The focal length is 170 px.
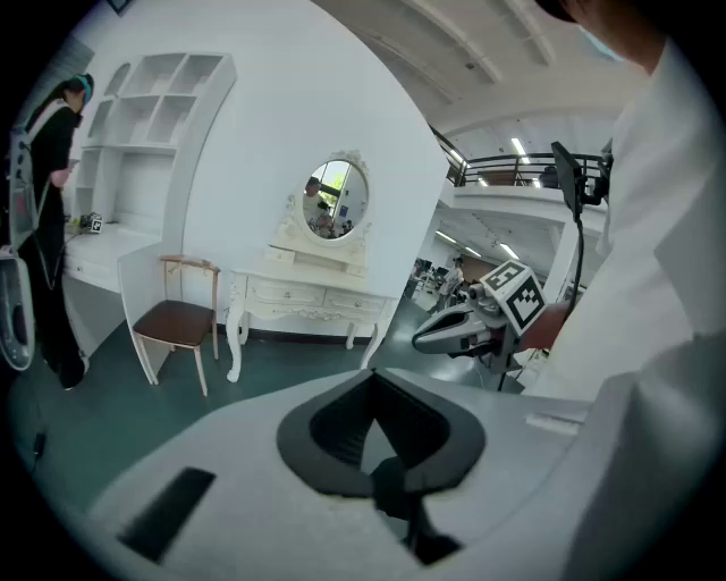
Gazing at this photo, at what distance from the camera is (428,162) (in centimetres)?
142.5

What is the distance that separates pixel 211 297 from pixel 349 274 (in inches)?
46.59

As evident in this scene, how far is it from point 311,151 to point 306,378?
174.7 cm

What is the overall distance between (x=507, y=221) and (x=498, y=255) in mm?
2697

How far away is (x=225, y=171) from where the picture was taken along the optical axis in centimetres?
81.2

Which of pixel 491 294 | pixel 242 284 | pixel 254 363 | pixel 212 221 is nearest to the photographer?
pixel 491 294

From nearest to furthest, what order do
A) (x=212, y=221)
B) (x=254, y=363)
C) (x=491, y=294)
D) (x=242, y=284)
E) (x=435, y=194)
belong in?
(x=491, y=294)
(x=242, y=284)
(x=212, y=221)
(x=254, y=363)
(x=435, y=194)

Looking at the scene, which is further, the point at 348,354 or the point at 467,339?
the point at 348,354

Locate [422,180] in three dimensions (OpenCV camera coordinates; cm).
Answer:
(55.7, -108.6, 148.8)

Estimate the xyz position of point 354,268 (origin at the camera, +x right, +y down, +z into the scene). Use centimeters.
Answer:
(-10.0, -18.1, 141.0)

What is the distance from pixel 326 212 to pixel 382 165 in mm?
640

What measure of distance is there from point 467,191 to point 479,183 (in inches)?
22.32

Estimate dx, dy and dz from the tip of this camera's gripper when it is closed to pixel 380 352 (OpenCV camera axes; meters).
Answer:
(0.152, 0.654, 1.757)

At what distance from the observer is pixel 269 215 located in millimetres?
1075

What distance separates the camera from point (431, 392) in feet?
0.258

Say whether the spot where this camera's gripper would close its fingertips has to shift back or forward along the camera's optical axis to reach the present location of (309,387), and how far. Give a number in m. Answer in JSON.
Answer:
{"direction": "back", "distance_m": 0.026}

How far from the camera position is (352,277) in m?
1.370

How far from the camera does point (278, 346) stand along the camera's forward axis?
144.9cm

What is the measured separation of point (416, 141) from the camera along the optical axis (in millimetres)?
1275

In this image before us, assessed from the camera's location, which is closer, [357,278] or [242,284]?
[242,284]

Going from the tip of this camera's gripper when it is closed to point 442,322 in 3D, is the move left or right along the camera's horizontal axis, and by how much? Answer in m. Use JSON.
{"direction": "right", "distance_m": 0.112}

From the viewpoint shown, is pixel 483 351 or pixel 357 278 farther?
pixel 357 278

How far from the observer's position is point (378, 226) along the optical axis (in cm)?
149.4

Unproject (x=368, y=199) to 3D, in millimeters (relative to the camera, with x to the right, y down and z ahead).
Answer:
(14, -763, 1333)

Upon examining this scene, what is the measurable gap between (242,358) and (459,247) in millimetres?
6732

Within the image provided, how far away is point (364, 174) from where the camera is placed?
3.983ft

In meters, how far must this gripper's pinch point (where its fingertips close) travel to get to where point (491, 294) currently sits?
0.185
